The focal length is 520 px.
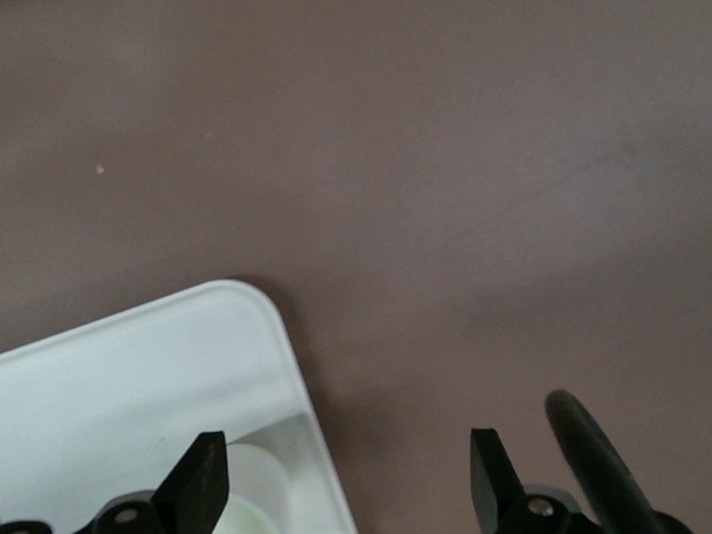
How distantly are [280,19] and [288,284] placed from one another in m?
0.154

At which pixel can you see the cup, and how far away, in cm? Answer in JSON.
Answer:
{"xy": [238, 523], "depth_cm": 23.2}

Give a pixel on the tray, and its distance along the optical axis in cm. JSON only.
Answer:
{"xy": [109, 375], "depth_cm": 29.9}

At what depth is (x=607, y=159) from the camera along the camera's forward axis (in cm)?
30.0

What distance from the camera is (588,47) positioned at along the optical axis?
0.299 metres

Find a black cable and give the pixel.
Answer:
(607, 468)

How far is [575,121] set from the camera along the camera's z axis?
0.300m

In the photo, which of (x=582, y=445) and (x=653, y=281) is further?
(x=653, y=281)

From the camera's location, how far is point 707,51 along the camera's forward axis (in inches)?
11.75

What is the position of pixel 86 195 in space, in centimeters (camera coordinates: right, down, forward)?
(-15.3, -4.1, 30.2)

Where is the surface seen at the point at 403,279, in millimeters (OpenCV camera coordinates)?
(28, 7, 302)

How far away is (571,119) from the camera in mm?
300

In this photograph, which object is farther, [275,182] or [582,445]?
[275,182]

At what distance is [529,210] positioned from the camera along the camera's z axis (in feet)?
0.988

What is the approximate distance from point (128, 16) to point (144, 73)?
0.034 meters

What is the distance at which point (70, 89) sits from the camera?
30.1 cm

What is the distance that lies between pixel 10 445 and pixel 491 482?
0.293 m

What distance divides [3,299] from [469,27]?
310 mm

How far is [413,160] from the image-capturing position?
0.301m
